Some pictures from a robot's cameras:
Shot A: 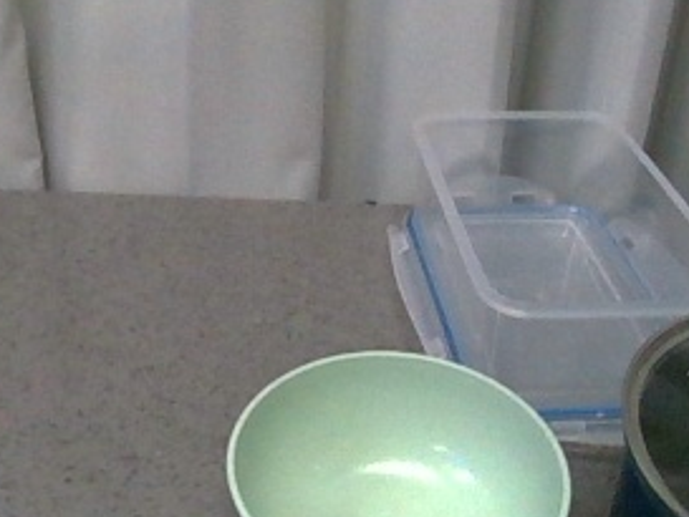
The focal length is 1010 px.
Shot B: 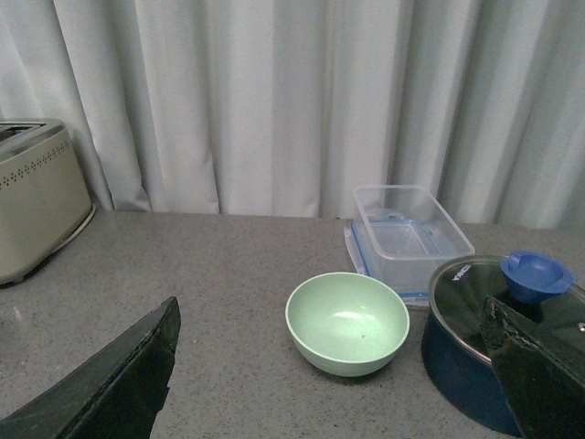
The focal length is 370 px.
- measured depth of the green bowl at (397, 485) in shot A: 45.1 centimetres
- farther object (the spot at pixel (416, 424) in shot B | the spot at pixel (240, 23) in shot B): the spot at pixel (240, 23) in shot B
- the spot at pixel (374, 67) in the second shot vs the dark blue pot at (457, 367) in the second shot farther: the spot at pixel (374, 67) in the second shot
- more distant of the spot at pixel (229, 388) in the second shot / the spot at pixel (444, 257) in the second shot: the spot at pixel (444, 257) in the second shot
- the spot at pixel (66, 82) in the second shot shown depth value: 57.6 centimetres
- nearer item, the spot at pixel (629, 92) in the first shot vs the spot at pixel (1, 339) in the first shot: the spot at pixel (1, 339) in the first shot
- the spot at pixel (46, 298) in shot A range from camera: 57.3 centimetres
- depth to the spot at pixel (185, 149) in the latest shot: 61.8 centimetres
